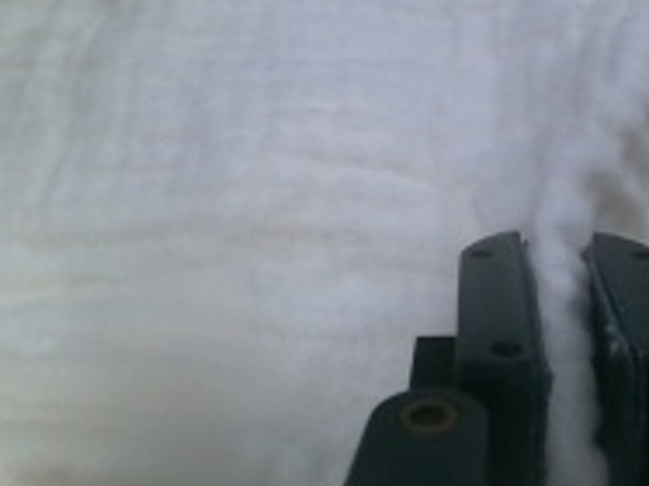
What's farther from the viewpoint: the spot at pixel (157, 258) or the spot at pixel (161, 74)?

The spot at pixel (161, 74).

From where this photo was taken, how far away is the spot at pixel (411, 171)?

0.111 m.

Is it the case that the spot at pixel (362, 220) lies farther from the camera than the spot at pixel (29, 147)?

No.

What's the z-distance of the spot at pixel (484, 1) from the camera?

0.129 m.

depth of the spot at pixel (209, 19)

0.142 m.

